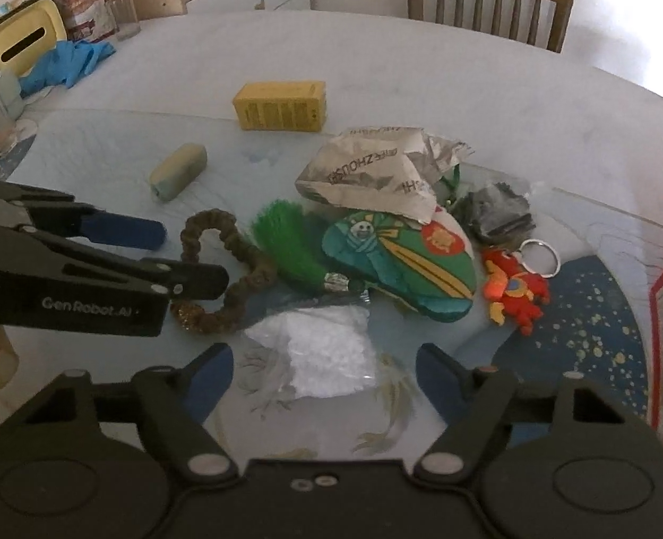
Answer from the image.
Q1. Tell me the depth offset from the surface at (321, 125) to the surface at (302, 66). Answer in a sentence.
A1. It's 7.8 cm deeper.

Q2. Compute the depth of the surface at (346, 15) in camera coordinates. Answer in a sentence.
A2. It's about 47.9 cm away.

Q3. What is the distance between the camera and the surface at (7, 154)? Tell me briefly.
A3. Looks like 36.0 cm.

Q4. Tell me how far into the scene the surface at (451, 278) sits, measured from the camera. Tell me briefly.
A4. Maybe 17.8 cm.

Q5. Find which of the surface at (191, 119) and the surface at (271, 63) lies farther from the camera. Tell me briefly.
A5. Probably the surface at (271, 63).

